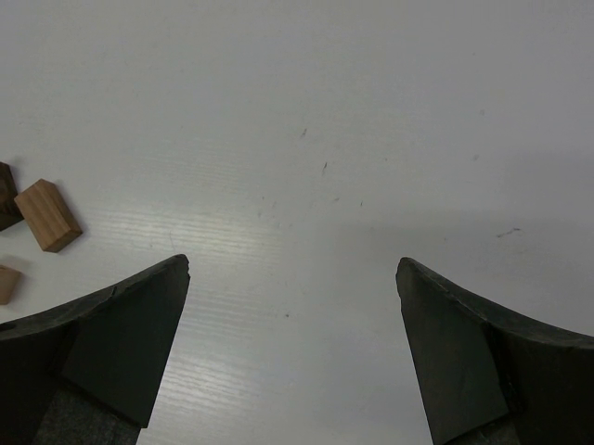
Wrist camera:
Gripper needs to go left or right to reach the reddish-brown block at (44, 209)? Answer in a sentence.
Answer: From the hand's current position, the reddish-brown block at (44, 209) is to the left.
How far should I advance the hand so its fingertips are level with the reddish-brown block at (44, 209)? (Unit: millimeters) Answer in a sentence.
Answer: The reddish-brown block at (44, 209) lies ahead of the gripper tips, along the gripper axis, by 120 millimeters.
